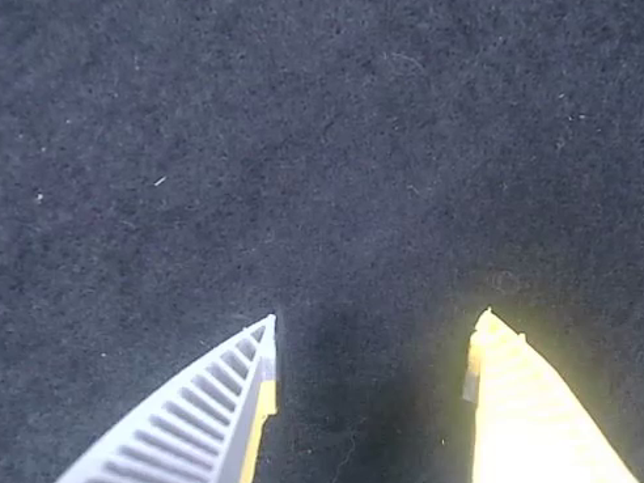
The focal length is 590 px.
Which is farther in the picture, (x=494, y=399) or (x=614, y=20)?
(x=614, y=20)

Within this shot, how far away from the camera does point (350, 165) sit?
152mm

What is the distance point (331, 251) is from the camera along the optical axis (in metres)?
0.154

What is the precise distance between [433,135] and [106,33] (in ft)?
0.271

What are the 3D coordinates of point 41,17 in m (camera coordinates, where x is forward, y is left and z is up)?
(0.141, 0.064, 0.051)

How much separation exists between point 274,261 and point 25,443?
0.248ft

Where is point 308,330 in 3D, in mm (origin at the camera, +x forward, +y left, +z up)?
(155, 4, -23)

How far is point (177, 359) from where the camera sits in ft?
0.499

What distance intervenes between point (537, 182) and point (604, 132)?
0.023 meters

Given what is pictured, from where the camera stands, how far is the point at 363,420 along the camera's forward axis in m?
0.159

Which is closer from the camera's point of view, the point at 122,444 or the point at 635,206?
the point at 122,444

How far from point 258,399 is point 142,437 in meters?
0.022

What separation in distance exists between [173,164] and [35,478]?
8.6 centimetres

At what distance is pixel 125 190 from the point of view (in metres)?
0.147

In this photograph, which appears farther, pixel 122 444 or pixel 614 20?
pixel 614 20

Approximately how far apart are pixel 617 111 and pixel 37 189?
0.149 meters

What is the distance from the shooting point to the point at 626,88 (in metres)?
0.158

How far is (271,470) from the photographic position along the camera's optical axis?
0.518 feet

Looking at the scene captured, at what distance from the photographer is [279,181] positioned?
0.150 m

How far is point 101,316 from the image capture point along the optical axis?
0.149 m

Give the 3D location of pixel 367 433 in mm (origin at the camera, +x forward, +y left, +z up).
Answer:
(160, -12, -52)
